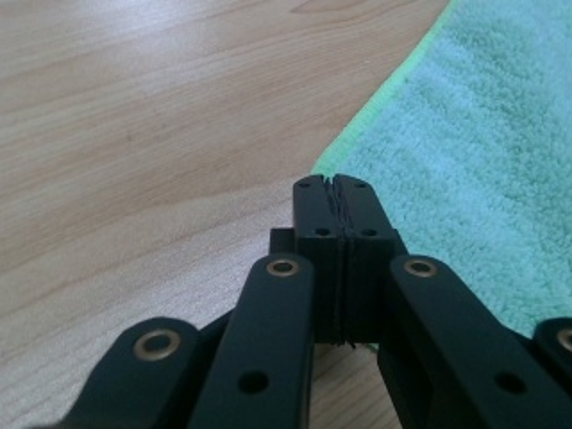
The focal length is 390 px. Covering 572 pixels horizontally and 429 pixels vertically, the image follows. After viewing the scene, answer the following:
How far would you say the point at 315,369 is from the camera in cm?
9.7

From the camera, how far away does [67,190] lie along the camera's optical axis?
11.3 centimetres

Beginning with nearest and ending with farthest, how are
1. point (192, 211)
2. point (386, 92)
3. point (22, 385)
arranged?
point (22, 385) < point (192, 211) < point (386, 92)

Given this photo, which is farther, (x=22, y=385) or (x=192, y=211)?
(x=192, y=211)

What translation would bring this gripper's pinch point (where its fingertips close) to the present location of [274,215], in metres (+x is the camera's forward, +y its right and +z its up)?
(0.004, -0.018, 0.002)

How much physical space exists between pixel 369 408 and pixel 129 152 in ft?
0.324

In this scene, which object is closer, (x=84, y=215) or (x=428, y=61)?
(x=84, y=215)

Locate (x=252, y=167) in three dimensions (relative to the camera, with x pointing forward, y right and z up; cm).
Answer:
(12.2, -1.0, 1.5)

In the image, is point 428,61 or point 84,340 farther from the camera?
point 428,61

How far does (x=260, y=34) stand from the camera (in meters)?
0.149

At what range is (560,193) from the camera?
0.110 m

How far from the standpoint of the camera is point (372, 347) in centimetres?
9.7

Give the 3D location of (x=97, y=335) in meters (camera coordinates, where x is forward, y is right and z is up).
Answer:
(0.097, -0.046, -0.030)

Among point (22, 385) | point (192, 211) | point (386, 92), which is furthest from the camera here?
point (386, 92)

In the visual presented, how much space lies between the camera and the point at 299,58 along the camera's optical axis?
0.146m

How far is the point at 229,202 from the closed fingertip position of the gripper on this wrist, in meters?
0.032

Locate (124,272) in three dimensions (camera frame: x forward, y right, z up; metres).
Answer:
(0.104, -0.043, -0.015)

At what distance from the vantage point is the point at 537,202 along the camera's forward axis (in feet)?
0.357

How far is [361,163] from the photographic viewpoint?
4.39 inches

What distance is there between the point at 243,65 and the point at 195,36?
0.022 metres

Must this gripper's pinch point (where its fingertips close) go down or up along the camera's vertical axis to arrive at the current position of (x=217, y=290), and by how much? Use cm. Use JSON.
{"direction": "down", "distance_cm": 1.8}

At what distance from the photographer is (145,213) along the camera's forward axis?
4.41 inches

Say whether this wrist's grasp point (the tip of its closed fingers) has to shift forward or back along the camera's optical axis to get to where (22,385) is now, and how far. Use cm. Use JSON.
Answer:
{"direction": "back", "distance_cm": 2.0}

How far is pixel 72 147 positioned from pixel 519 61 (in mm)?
162

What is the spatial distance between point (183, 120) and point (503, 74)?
118mm

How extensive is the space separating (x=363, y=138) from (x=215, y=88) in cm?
5.5
